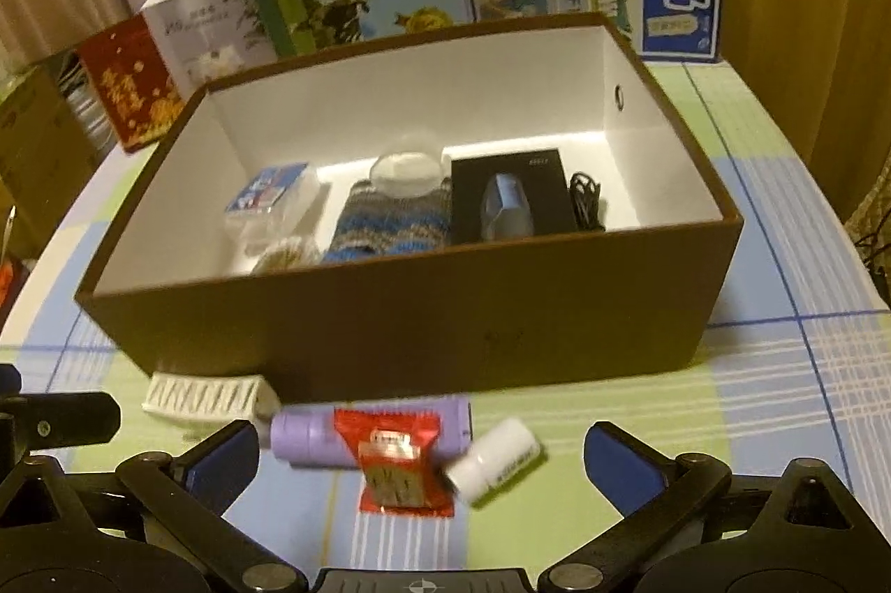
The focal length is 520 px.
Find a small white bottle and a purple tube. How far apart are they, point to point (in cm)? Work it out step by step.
Small white bottle: pixel (494, 461), depth ≈ 24.8 cm
Purple tube: pixel (311, 437), depth ≈ 27.2 cm
Gap in the image plane ≈ 9.6 cm
Depth gap = 27.2 - 24.8 = 2.4 cm
Total distance = √(gap in the image plane² + depth gap²) = √(9.6² + 2.4²) = 9.9 cm
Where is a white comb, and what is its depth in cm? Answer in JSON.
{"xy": [205, 398], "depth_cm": 28.3}
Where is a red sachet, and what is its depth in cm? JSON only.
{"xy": [394, 464], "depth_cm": 23.1}
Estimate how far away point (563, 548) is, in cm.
23.3
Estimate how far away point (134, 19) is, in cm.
46.3
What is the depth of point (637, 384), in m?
0.282
